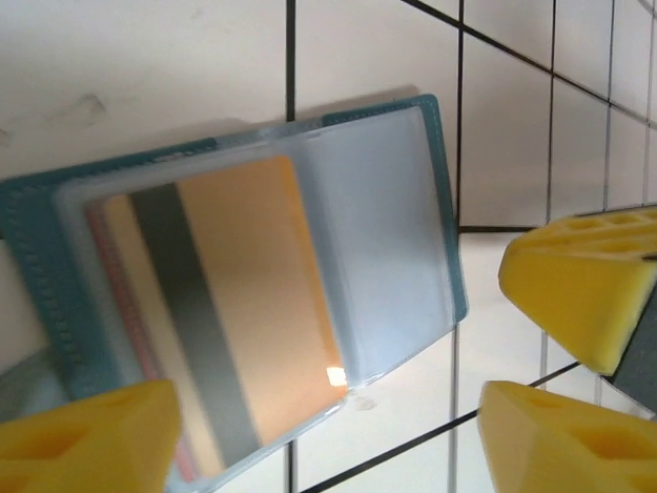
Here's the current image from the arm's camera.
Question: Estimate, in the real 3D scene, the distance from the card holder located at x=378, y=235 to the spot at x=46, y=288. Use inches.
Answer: 4.2 inches

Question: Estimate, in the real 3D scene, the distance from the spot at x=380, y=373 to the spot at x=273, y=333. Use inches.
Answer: 2.4 inches

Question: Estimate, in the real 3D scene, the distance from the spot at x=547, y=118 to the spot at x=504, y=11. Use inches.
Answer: 2.9 inches

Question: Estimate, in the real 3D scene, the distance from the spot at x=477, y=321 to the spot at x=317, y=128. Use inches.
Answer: 5.5 inches

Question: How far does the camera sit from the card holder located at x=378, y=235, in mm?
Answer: Depth: 157 millimetres.

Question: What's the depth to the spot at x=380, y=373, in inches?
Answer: The depth is 6.8 inches.

